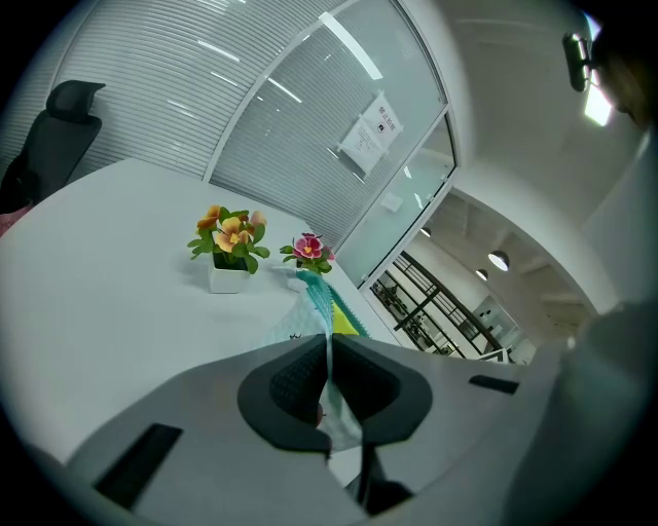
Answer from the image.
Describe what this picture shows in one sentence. A gripper holds a light blue item above a white table with small potted flowers, in an office with glass walls and a black chair.
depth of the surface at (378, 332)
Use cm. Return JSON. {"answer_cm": 45.4}
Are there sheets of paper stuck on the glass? Yes, there are.
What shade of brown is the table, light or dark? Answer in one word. White
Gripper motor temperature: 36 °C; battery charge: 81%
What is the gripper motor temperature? 36 °C
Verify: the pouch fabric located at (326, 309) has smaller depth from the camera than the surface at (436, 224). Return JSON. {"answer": true}
